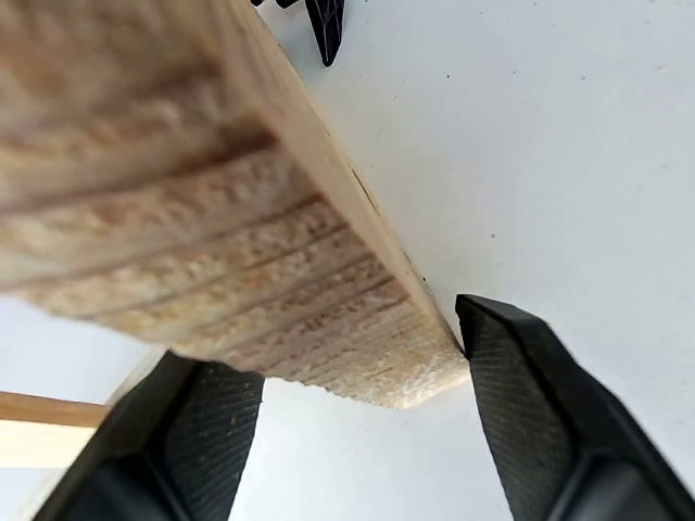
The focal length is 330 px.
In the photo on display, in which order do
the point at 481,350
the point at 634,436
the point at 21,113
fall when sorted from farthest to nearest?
the point at 481,350
the point at 634,436
the point at 21,113

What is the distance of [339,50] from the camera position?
0.202 metres

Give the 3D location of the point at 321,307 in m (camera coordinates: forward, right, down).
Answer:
(0.061, -0.007, 0.005)

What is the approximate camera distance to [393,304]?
0.065 metres

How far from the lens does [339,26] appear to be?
0.185 metres

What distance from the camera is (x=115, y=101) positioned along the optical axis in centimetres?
3.1

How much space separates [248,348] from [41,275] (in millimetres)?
32

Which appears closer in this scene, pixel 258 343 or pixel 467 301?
pixel 258 343

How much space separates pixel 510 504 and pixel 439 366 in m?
0.033

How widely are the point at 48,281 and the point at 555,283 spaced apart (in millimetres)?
116

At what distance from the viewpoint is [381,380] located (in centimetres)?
8.7

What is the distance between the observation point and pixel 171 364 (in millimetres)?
63

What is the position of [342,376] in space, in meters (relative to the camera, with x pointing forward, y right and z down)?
(0.080, -0.004, 0.023)

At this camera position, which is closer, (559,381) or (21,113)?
(21,113)

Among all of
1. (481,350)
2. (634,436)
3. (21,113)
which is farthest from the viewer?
(481,350)

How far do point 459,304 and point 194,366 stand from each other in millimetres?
64

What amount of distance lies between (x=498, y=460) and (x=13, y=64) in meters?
0.096

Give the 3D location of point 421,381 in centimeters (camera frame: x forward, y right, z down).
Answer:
(9.3, 1.8, 2.8)

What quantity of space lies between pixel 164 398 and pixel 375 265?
0.043 meters

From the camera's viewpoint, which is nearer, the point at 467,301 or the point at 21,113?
the point at 21,113

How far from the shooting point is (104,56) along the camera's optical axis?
0.029 m

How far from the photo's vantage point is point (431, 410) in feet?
0.328

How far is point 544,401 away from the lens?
0.057 m
